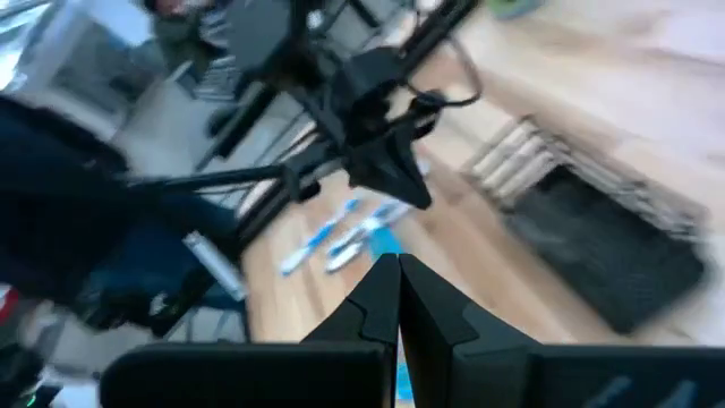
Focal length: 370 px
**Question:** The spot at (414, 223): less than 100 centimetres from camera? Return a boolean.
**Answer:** true

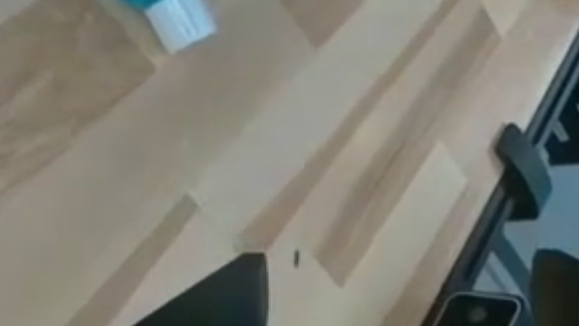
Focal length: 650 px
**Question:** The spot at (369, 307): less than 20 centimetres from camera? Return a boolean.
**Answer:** false

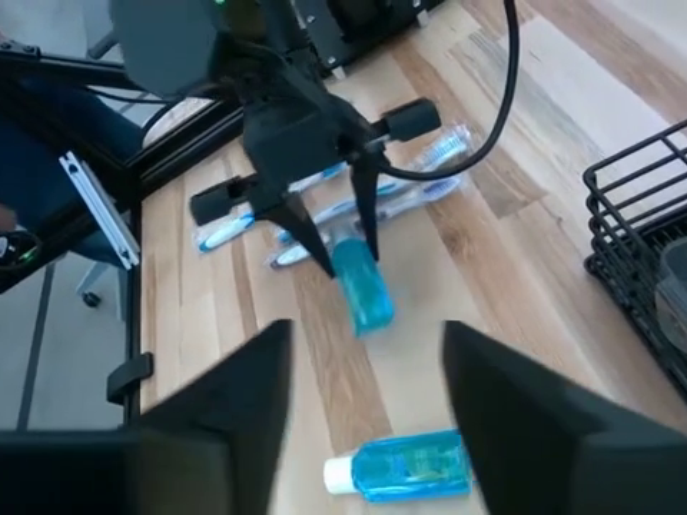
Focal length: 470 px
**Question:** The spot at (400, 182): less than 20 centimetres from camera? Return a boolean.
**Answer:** false

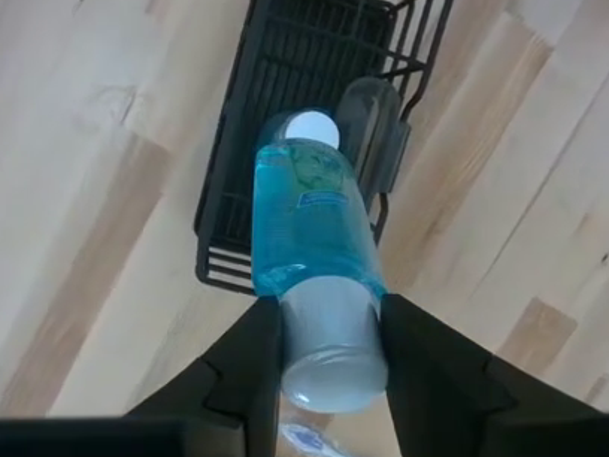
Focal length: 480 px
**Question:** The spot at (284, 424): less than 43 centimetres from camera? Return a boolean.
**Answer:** true

